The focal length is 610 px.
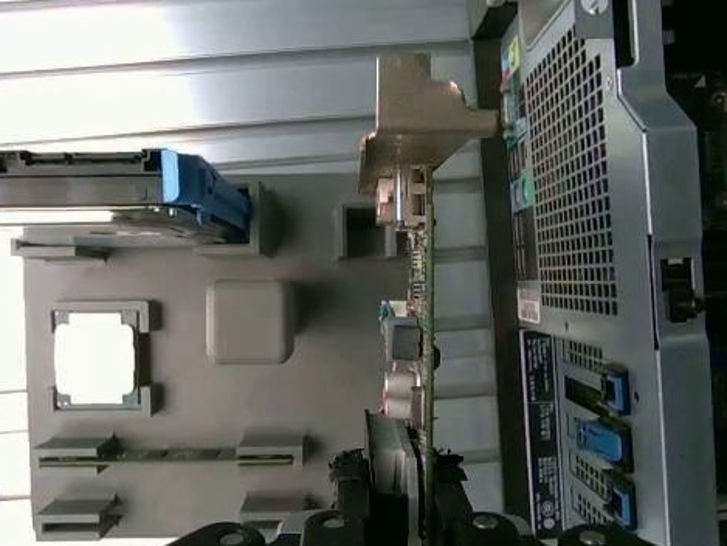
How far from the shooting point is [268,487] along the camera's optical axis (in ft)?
1.134

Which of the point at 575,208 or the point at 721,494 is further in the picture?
the point at 721,494

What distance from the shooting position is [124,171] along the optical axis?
0.653ft

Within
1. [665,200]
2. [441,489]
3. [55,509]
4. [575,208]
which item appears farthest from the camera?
[55,509]

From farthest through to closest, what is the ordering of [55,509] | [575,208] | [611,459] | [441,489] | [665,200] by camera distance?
[55,509], [575,208], [611,459], [665,200], [441,489]

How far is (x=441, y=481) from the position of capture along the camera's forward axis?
0.448 ft

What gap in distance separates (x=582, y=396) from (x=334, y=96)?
0.213m

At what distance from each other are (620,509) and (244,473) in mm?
210

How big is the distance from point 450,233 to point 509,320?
60 millimetres

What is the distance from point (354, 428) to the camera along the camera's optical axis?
0.349m

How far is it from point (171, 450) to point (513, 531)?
0.279m

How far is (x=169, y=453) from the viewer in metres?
0.333

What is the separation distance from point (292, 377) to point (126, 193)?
0.577ft

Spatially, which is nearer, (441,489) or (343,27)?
(441,489)

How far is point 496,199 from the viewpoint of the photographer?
33.8 cm

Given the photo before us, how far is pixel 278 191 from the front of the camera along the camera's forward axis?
0.350 metres

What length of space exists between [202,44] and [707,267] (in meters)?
0.311

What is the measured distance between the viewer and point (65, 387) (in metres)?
0.329

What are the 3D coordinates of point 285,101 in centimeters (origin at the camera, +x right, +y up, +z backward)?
(-4.5, 9.8, -35.5)

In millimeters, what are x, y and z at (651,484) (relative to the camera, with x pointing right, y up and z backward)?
(94, -69, -194)

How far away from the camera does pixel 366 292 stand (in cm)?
34.9

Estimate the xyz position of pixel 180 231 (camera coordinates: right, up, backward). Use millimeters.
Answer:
(-72, 16, -241)

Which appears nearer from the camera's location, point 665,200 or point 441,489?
point 441,489
